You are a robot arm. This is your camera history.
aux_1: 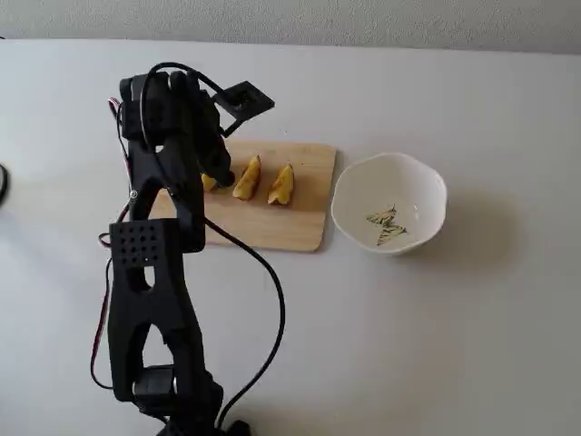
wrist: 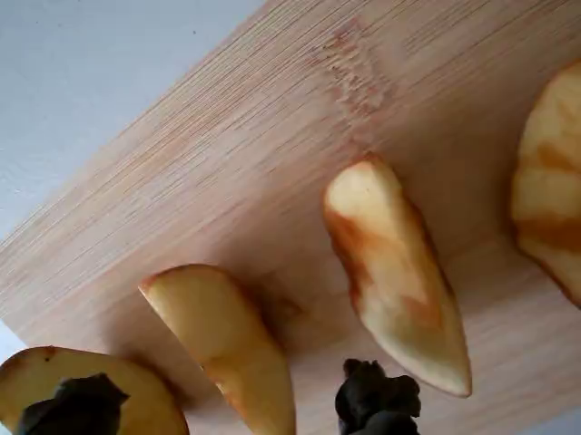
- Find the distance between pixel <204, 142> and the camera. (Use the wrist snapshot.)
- roughly 11 cm
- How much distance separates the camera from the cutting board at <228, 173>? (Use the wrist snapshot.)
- roughly 11 cm
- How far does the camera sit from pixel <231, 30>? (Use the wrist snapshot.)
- roughly 10 cm
